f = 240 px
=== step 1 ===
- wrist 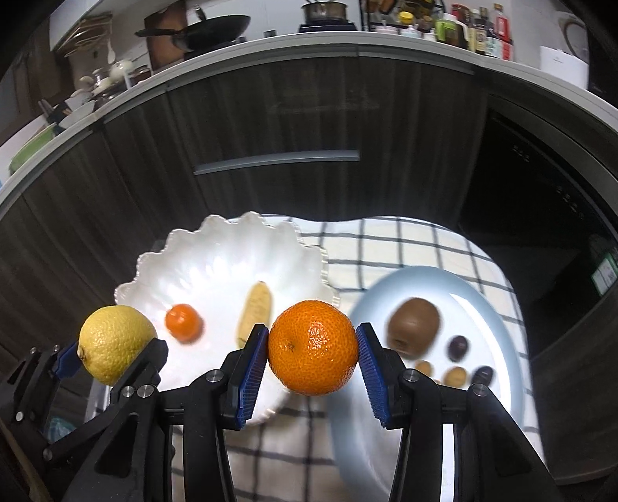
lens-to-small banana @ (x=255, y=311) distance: 26.5 cm
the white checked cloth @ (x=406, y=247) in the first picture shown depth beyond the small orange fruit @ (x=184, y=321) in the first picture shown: 10.1 cm
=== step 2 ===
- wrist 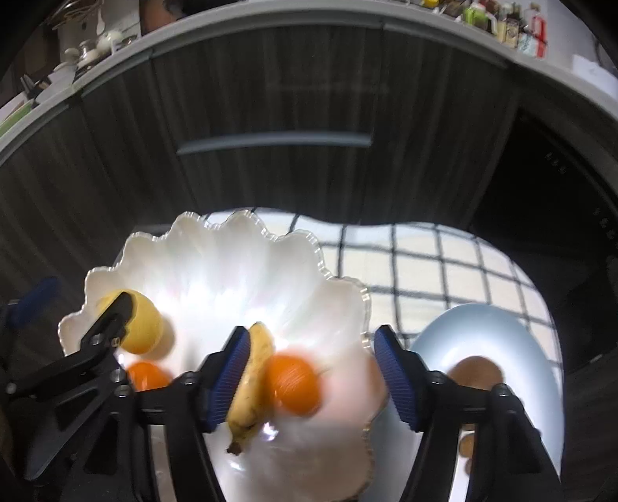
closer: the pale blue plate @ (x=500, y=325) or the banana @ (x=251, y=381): the banana
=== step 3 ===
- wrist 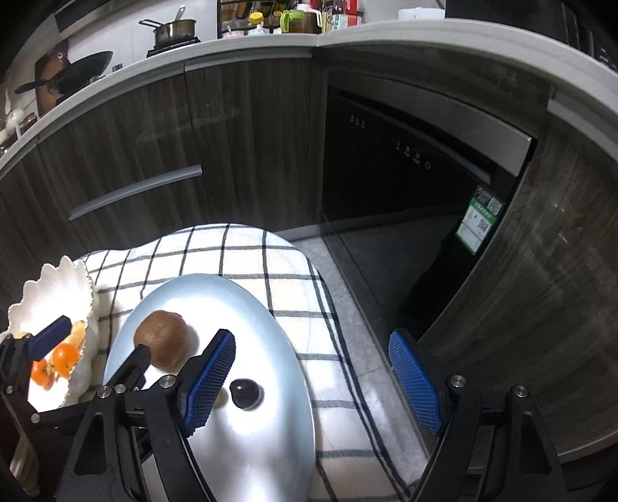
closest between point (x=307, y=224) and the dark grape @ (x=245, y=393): the dark grape @ (x=245, y=393)
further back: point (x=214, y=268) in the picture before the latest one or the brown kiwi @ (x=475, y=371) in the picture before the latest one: point (x=214, y=268) in the picture before the latest one
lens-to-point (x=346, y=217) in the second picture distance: 84.4 cm
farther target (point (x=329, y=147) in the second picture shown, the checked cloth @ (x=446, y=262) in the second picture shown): point (x=329, y=147) in the second picture shown
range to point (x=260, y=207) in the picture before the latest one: 82.9 cm
